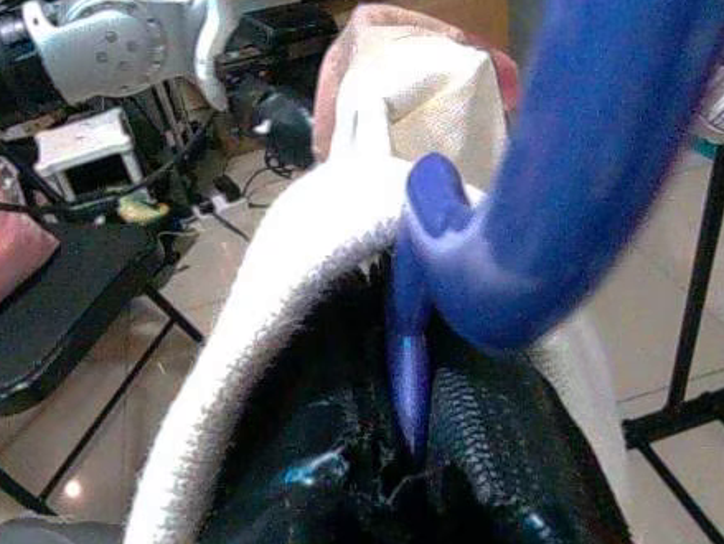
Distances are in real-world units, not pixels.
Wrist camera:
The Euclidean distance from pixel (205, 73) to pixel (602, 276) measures 28.2 cm.
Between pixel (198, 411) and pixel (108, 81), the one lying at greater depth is pixel (108, 81).
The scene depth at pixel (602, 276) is 5.7 cm.
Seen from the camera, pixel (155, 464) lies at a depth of 7.5 cm.
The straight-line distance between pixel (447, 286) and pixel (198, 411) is 3.0 cm.
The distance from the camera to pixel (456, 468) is 6.3 cm.
